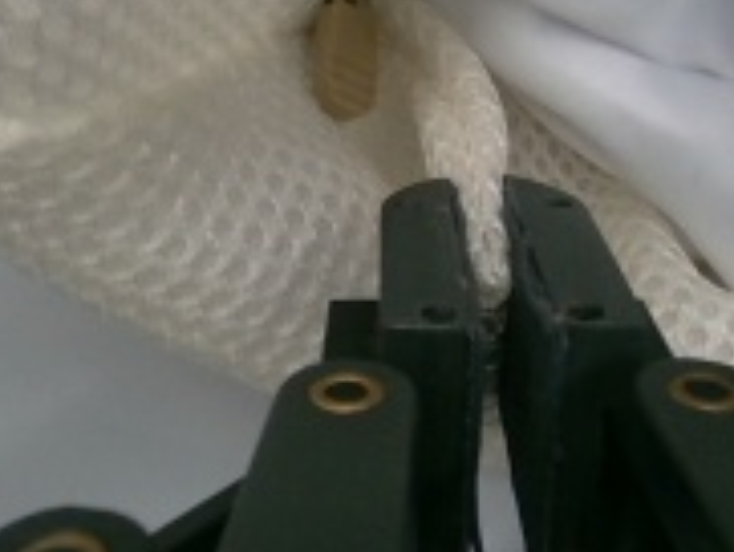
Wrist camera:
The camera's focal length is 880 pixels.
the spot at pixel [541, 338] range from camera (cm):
7.7
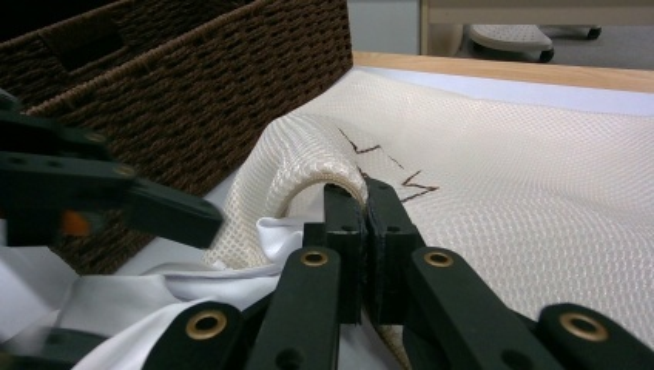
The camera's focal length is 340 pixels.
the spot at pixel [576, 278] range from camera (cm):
17.4
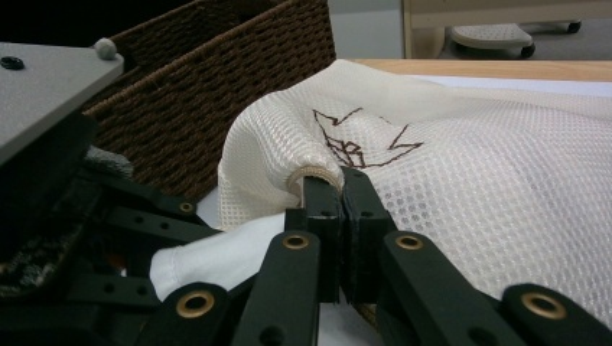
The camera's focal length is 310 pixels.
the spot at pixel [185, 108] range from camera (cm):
27.1
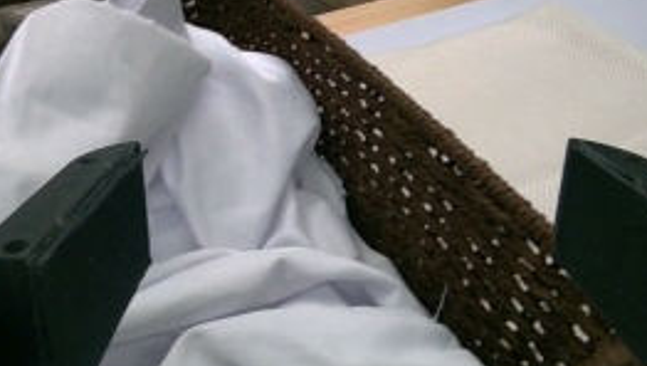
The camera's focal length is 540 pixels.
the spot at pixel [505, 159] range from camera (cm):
37.0
